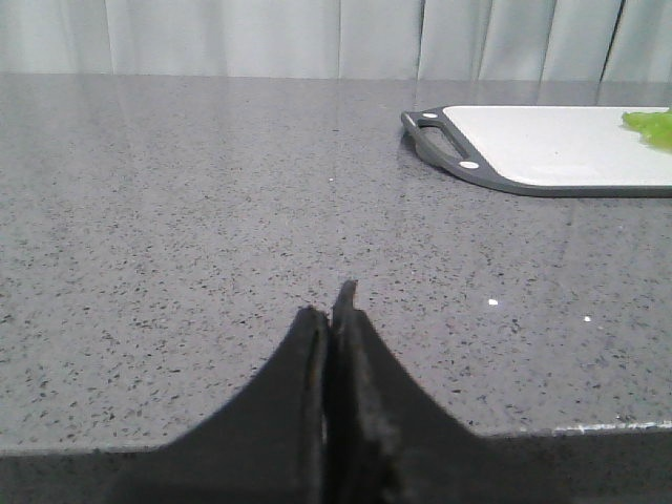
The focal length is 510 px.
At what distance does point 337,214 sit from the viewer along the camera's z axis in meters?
0.341

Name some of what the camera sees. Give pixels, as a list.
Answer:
- handle [437, 135]

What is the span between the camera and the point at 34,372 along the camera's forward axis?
206 mm

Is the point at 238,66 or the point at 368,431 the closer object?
the point at 368,431

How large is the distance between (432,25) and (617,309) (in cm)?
56.4

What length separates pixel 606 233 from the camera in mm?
327

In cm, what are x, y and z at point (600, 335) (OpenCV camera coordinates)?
(12.0, 4.9, 23.6)

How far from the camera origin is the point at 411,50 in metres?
0.737

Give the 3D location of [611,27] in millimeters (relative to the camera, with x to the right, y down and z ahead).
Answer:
(394, -288, 745)

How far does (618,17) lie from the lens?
0.739 m

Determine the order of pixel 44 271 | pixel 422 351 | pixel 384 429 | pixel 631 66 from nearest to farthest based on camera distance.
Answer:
1. pixel 384 429
2. pixel 422 351
3. pixel 44 271
4. pixel 631 66

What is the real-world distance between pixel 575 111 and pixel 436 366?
465mm

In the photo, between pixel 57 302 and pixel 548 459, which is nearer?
pixel 548 459

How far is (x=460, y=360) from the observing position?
0.218 m

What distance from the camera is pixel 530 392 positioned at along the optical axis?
203 mm

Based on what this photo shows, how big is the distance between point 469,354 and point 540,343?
0.034 meters

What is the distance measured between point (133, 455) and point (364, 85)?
1.984 feet

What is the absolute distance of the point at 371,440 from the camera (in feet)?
0.227
